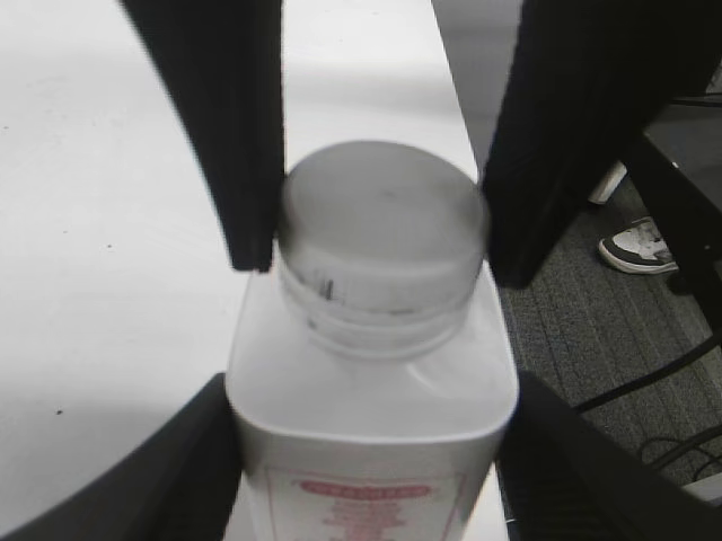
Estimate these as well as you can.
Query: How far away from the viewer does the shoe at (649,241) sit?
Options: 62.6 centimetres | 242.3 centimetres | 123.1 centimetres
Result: 123.1 centimetres
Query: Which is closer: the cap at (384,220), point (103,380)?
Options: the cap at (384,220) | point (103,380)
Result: the cap at (384,220)
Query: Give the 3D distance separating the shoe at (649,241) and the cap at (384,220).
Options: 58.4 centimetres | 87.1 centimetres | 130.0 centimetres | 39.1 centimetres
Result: 130.0 centimetres
